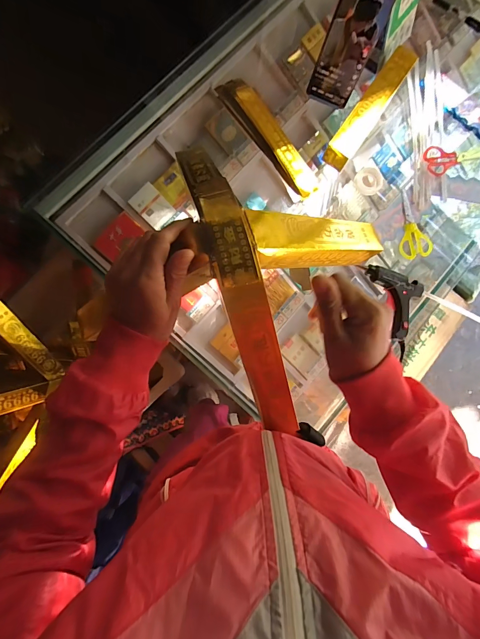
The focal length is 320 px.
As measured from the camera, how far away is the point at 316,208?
67.6 cm

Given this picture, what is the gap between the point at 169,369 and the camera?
0.873 m

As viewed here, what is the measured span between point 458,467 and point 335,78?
0.586m

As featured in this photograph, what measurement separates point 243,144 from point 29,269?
55.0 centimetres

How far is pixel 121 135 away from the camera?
543 millimetres

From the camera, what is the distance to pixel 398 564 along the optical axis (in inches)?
7.62

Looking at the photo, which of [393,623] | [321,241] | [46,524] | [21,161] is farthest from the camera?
[21,161]

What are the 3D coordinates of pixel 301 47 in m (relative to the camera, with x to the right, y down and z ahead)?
(0.117, -0.523, 0.609)

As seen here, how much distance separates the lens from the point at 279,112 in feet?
1.973

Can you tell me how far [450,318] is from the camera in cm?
77.1

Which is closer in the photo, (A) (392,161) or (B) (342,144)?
(B) (342,144)

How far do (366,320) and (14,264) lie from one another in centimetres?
74.1

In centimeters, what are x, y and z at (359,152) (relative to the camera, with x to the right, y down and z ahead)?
(26.2, -36.7, 69.5)

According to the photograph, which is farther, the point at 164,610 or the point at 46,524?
the point at 46,524

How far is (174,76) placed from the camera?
0.548m

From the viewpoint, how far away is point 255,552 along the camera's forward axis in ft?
0.655

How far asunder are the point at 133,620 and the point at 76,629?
28 millimetres

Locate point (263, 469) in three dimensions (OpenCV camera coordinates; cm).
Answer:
(2.0, 12.6, 26.6)

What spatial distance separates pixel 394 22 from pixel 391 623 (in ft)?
2.477

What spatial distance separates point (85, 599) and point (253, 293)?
0.240 meters

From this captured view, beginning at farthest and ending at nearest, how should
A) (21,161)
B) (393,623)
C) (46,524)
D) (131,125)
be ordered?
(131,125)
(21,161)
(46,524)
(393,623)

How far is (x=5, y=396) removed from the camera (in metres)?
0.632

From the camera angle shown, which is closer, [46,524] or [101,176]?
[46,524]
